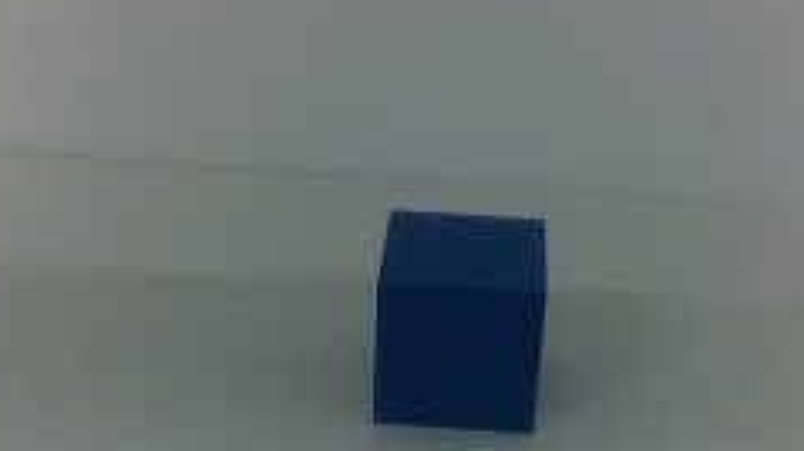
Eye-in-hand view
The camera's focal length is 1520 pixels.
The distance between the lens and the blue cube is 45.6 centimeters.
The blue cube measures 5.0 centimeters across.
